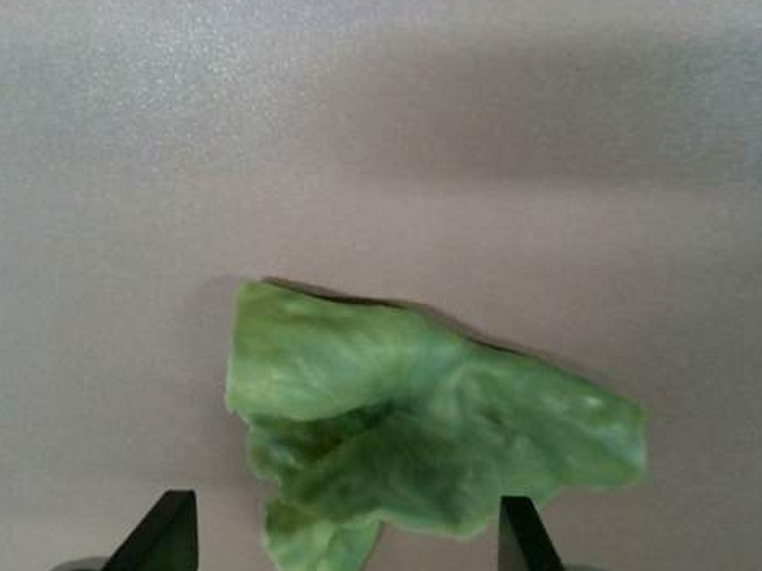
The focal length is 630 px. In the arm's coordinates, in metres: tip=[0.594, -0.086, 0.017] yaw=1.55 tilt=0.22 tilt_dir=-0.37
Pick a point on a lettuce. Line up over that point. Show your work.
Lettuce: at (414, 437)
Spot straight below the gripper: (350, 520)
Error right in the image ≈ 0.017 m
Error up in the image ≈ 0.021 m
Image right, in the arm's axes = (cos(yaw), sin(yaw)) = (cos(1.55), sin(1.55)) = (0.021, 1.000)
Image up, in the arm's axes = (-sin(yaw), cos(yaw)) = (-1.000, 0.021)
Move = error right * image right + error up * image up = 0.017 * (0.021, 1.000) + 0.021 * (-1.000, 0.021) = (-0.021, 0.017) m
Target = tip + move = (0.594, -0.086) + (-0.021, 0.017) = (0.573, -0.069) m
Distance to move = sqrt((-0.021)^2 + 0.017^2) = 0.027 m
Lined up already (within 0.02 m)? 0.027 >= 0.02, so no
